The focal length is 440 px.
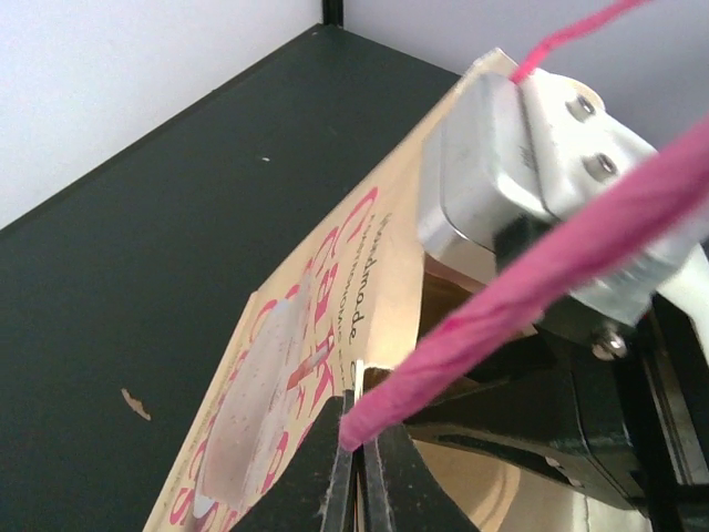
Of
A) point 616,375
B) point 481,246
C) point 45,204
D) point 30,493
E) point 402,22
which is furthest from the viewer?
point 402,22

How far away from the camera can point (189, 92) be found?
0.61 metres

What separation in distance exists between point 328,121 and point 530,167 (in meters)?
0.55

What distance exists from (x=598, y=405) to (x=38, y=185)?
1.990 ft

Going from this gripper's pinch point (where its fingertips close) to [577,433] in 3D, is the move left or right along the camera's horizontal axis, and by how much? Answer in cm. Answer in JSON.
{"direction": "right", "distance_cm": 5.3}

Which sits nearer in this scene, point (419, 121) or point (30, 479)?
point (30, 479)

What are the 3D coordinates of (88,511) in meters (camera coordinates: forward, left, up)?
(0.328, 0.204, -0.185)

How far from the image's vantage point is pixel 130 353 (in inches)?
15.72

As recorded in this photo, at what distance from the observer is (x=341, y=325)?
0.12 m

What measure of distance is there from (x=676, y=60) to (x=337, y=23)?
51.7 centimetres

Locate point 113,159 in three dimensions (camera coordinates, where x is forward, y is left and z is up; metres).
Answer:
(0.548, 0.308, 0.140)

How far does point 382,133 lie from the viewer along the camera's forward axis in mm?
574

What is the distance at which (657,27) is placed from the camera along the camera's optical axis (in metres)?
0.51

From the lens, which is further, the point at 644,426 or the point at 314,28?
the point at 314,28

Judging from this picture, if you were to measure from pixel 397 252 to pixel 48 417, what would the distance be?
39.7cm

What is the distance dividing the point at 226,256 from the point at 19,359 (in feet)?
0.68

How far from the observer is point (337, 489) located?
0.06 meters

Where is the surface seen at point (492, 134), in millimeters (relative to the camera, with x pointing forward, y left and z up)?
(80, -25, 25)

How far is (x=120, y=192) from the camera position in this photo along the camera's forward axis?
51.1 centimetres

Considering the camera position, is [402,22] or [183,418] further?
[402,22]

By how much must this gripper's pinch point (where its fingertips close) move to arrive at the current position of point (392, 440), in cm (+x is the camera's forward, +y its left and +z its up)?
(-2.6, -0.5, 0.6)

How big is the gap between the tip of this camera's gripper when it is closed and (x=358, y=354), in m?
0.01

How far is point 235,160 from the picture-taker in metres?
0.54

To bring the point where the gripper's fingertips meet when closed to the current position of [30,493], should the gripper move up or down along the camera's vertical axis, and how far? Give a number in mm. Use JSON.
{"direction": "down", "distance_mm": 142}

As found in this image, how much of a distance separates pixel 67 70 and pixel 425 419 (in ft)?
1.77

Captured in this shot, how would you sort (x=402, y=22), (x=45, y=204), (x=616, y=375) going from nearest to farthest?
(x=616, y=375) → (x=45, y=204) → (x=402, y=22)

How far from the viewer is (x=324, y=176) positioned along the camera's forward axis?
528mm
